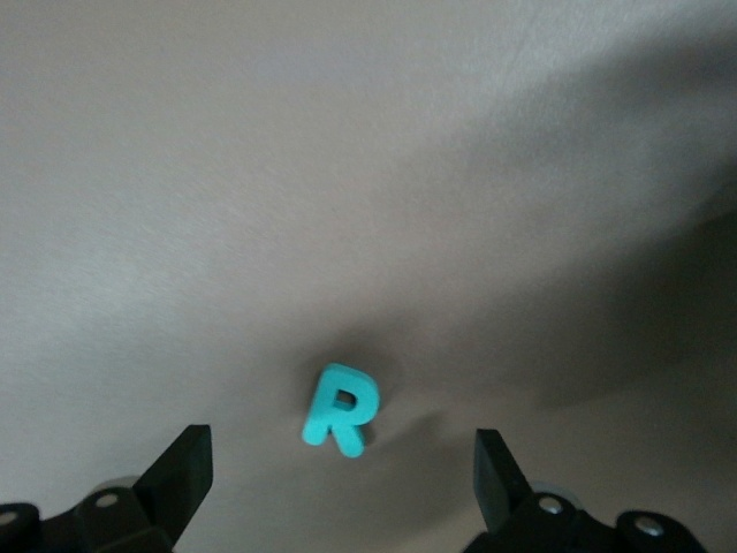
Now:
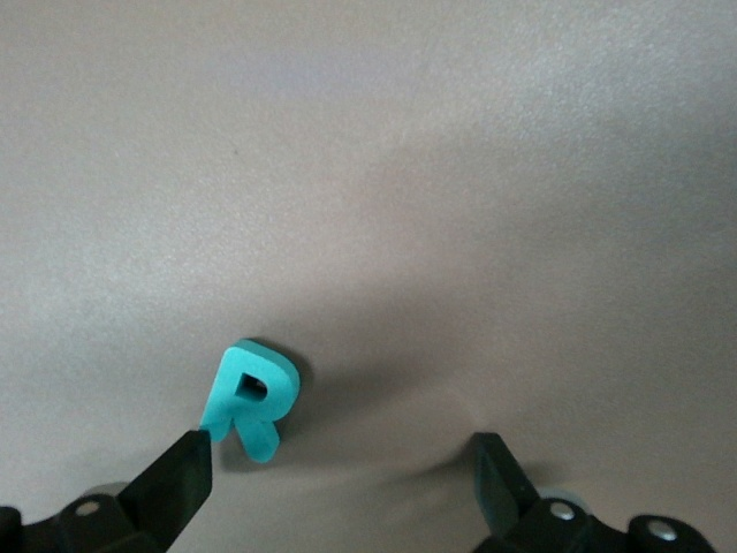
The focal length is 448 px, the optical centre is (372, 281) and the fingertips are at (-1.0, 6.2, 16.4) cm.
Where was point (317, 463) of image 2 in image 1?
[394, 454]
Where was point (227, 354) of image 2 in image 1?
[324, 374]
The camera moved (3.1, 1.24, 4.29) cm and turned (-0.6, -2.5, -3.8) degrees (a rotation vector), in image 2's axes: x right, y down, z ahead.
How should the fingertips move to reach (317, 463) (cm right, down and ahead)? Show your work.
Match in image 1: (394, 454)
Lens distortion: small
Without the rotation = (394, 454) rotated by (0.6, 2.5, 3.8) degrees = (402, 451)
Disparity in x = 402 - 317 = 85 px
Pixels from centre = 402 - 372 = 30 px
Depth = (focal length × move right - pixels from centre × move ahead) / disparity = (448 × 3.1 - 30 × 4.29) / 85 = (1388.8 - 128.7) / 85 = 1260.1 / 85 = 14.8 cm
Right of the camera = (x - centre x) × depth / focal length = (317 - 372) × 14.8 / 448 = -1.8 cm
Down from the camera = (y - centre y) × depth / focal length = (463 - 281) × 14.8 / 448 = 6.0 cm
From the fingertips = (right, down, depth) - fingertips = (-1.8, 6.0, 14.8) - (-1.0, 6.2, 16.4) = (-0.8, -0.2, -1.6) cm
Is that point where the fingertips would close? yes
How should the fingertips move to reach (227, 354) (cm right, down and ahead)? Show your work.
Match in image 1: (324, 374)
Lens distortion: small
Without the rotation = (324, 374) rotated by (0.6, 2.5, 3.8) degrees = (338, 366)
Disparity in x = 338 - 227 = 111 px
Pixels from centre = 338 - 372 = -34 px
Depth = (focal length × move right - pixels from centre × move ahead) / disparity = (448 × 3.1 - (-34) × 4.29) / 111 = (1388.8 - (-145.86)) / 111 = 1534.66 / 111 = 13.8 cm
Right of the camera = (x - centre x) × depth / focal length = (227 - 372) × 13.8 / 448 = -4.5 cm
Down from the camera = (y - centre y) × depth / focal length = (354 - 281) × 13.8 / 448 = 2.2 cm
From the fingertips = (right, down, depth) - fingertips = (-4.5, 2.2, 13.8) - (-1.0, 6.2, 16.4) = (-3.5, -4.0, -2.6) cm
Is that point where the fingertips would close? no
